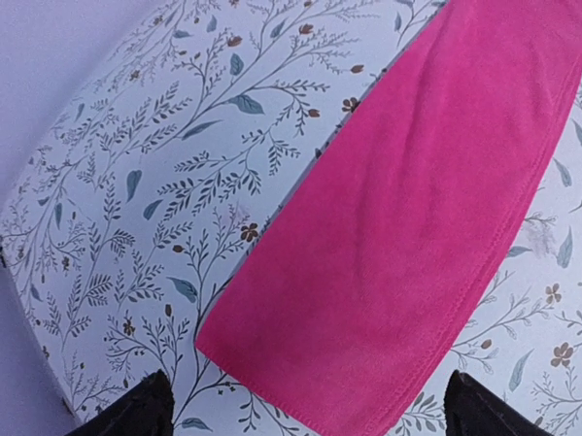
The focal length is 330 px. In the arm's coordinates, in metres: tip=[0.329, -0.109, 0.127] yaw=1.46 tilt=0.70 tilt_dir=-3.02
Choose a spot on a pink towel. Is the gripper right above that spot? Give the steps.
Pink towel: at (348, 303)
Spot straight below the gripper: (344, 347)
Gap right in the picture ≈ 0.003 m
Gap up in the picture ≈ 0.030 m
Picture right, in the arm's axes = (cos(yaw), sin(yaw)) = (cos(1.46), sin(1.46)) = (0.111, 0.994)
Picture up, in the arm's axes = (-sin(yaw), cos(yaw)) = (-0.994, 0.111)
Move = gap right × picture right + gap up × picture up = 0.003 × (0.111, 0.994) + 0.030 × (-0.994, 0.111) = (-0.029, 0.006) m
Target = tip + move = (0.329, -0.109) + (-0.029, 0.006) = (0.300, -0.103) m
Length of the move = √((-0.029)² + 0.006²) = 0.030 m
Lined up (within 0.02 m)? 0.030 ≥ 0.02, so no
